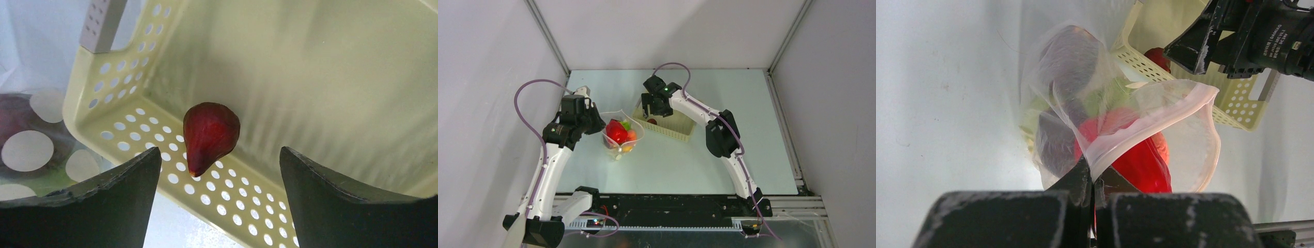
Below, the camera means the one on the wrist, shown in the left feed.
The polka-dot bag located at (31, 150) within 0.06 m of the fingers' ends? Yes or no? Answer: no
